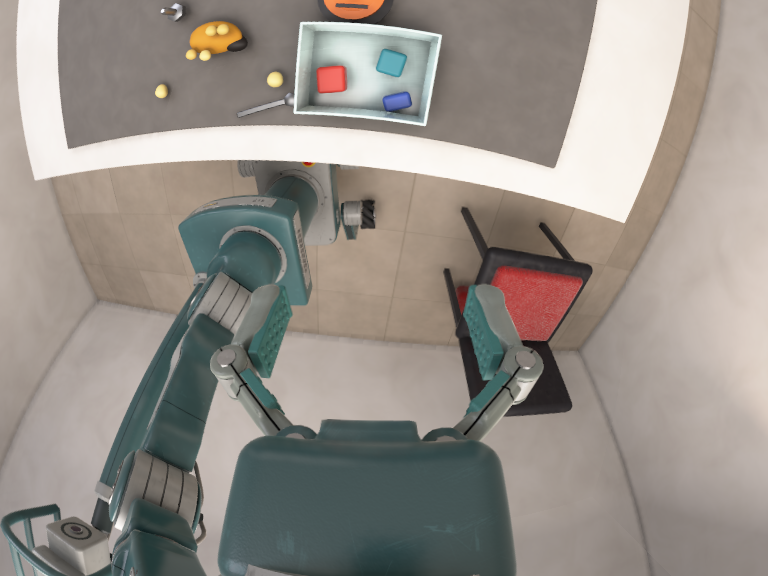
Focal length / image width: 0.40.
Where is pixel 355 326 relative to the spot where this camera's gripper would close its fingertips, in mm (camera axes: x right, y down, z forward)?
(-183, 247, 1878)

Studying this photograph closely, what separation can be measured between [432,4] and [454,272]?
1431mm

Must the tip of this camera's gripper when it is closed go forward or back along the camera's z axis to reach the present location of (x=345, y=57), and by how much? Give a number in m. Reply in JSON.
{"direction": "forward", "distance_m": 0.324}

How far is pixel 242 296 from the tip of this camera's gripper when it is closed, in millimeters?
454

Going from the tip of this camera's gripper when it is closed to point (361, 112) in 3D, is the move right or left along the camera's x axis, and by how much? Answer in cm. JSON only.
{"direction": "left", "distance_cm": 3.6}

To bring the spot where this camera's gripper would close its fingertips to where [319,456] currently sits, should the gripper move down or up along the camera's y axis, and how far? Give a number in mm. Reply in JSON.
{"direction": "down", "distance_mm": 29}

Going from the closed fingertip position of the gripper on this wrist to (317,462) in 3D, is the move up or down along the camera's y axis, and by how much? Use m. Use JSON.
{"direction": "down", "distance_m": 0.029}

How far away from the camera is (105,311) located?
1823 mm

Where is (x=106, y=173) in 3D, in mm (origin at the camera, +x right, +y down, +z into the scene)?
(-1674, -691, 1232)

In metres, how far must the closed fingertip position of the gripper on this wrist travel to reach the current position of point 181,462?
0.324

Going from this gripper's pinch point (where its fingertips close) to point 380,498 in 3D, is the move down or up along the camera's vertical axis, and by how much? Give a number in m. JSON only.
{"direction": "down", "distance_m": 0.033}

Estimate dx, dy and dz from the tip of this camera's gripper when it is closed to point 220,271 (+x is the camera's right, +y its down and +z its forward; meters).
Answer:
(-0.309, -0.036, 0.412)

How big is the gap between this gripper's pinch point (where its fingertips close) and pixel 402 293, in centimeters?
169.8

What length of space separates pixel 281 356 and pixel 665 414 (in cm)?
246.3

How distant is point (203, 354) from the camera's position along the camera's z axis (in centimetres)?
38.2

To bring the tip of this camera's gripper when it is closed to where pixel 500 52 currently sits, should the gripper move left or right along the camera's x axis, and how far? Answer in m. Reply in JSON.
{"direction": "right", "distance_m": 0.221}

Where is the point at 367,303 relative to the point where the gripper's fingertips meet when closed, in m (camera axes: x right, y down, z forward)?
(-0.097, 0.090, 1.747)

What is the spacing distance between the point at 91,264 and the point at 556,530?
11.879 ft

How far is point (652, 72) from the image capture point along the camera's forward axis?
0.394m

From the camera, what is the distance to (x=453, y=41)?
0.426 metres
